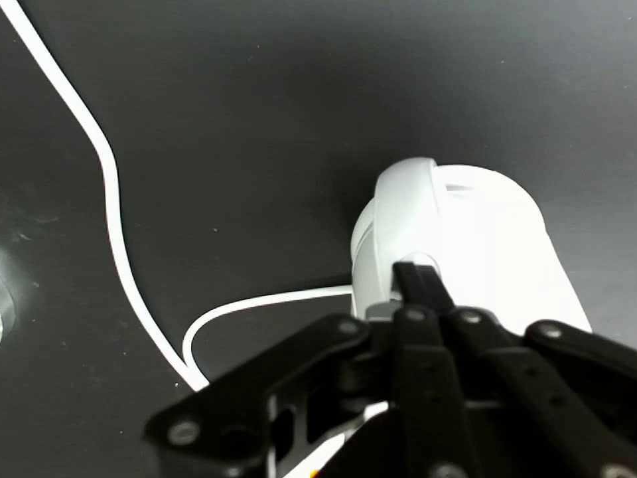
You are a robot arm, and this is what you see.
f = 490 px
> Work out how far the spot at [561, 259] is from the camera's viewpoint. Measure in mm. Format: JSON
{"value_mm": 355}
> The spot at [355, 456] nearer to the lens than the spot at [26, 174]? Format: JSON
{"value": true}
> the depth at the spot at [466, 91] (mm)? Format: JSON
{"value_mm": 295}
> Roughly how far is the spot at [561, 259] from the spot at [568, 256] in the actual scene (mm)? Format: JSON
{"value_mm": 6}
